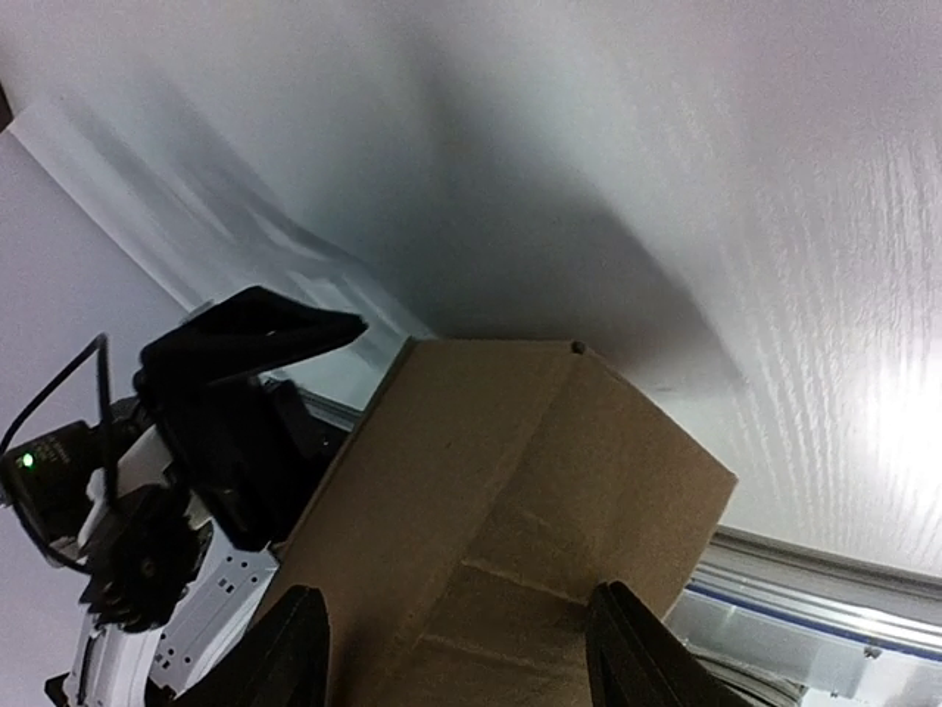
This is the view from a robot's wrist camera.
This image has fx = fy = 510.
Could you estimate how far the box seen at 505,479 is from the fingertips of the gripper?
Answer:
3.2 centimetres.
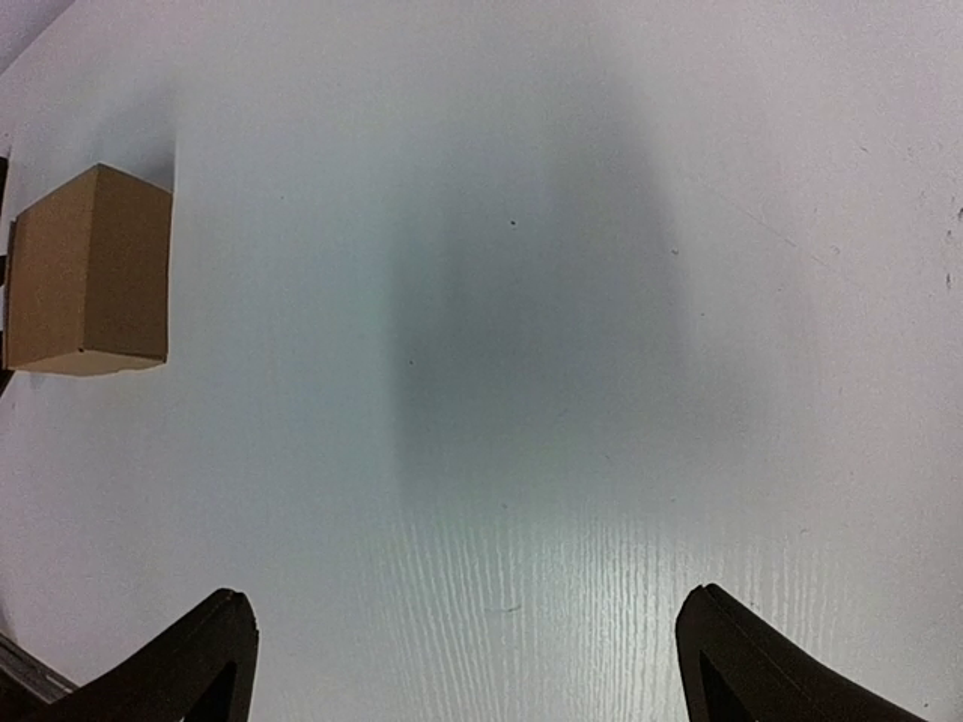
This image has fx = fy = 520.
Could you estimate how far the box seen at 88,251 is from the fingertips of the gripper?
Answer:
25.5 centimetres.
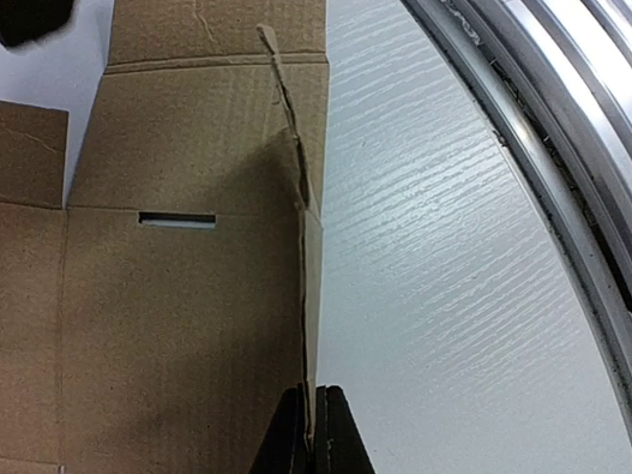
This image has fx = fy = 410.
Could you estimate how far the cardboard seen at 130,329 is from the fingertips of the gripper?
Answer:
7.1 centimetres.
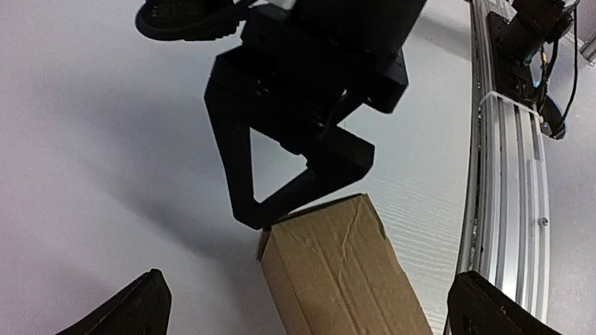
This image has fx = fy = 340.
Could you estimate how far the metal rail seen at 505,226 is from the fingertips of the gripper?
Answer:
30.0 centimetres.
